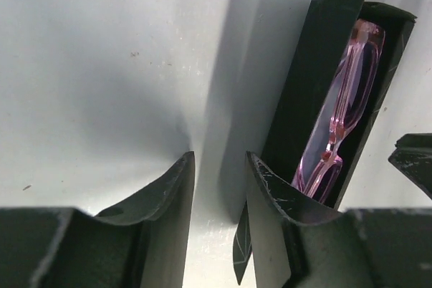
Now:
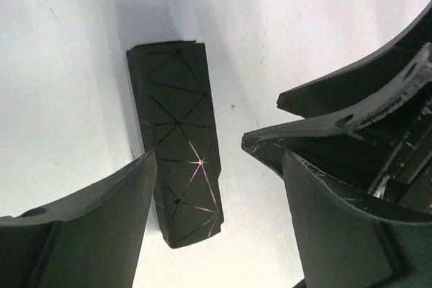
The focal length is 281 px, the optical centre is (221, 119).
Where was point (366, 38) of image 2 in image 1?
out of view
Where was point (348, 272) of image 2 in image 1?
on the gripper
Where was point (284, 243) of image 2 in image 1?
hidden
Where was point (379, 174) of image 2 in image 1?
moved
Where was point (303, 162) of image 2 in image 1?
on the gripper
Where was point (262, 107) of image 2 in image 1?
[401, 121]
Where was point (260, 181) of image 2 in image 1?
[359, 193]
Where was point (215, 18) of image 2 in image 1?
[429, 8]
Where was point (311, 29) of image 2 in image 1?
out of view
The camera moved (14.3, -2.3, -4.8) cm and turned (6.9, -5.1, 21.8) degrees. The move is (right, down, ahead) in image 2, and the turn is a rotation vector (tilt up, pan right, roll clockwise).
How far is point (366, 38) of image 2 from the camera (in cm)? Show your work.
Same point in image 1: out of view, so can't triangulate
Depth by eye ≈ 37.7 cm
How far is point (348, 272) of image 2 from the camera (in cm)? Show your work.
Same point in image 1: it moves with the camera, so can't triangulate
Depth by eye ≈ 7.5 cm
